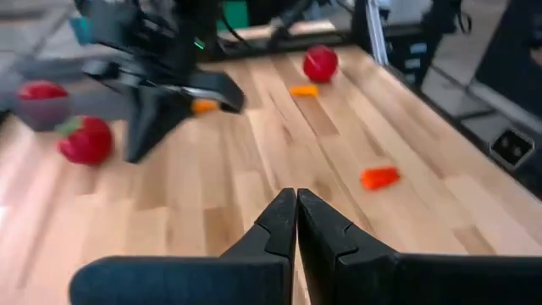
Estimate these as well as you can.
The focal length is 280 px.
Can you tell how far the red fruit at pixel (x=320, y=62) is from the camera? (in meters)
0.517 m.
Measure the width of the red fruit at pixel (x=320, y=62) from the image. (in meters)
I'd estimate 0.064 m.
